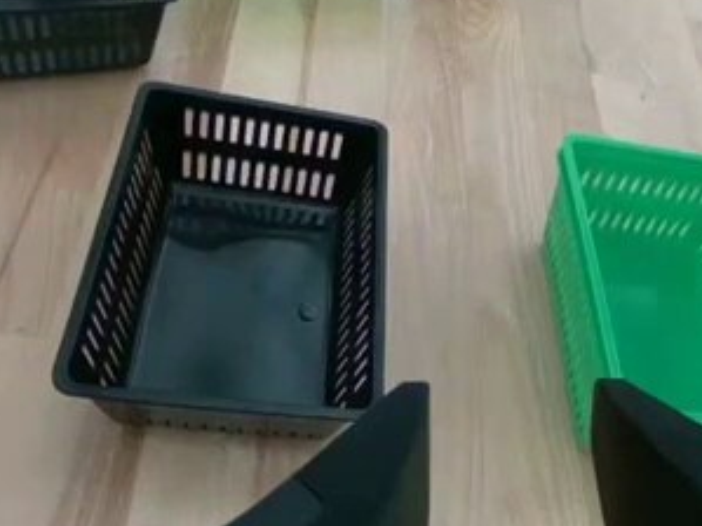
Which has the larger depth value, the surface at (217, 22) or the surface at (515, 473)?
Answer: the surface at (217, 22)
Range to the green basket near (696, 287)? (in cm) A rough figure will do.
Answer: 39 cm
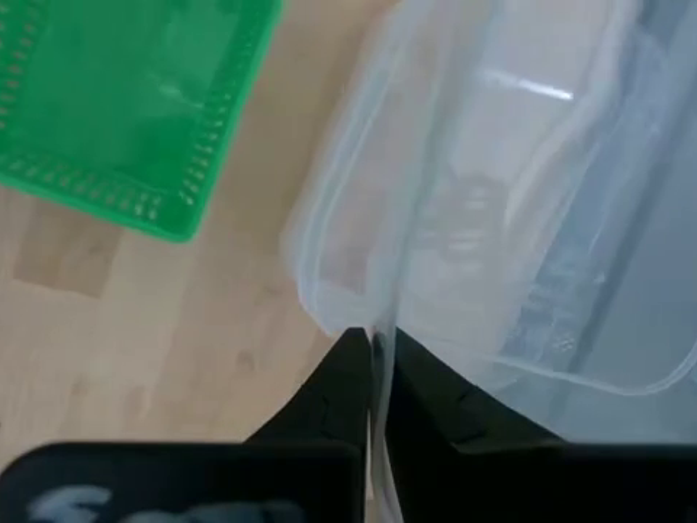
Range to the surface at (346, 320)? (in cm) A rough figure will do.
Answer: 32 cm
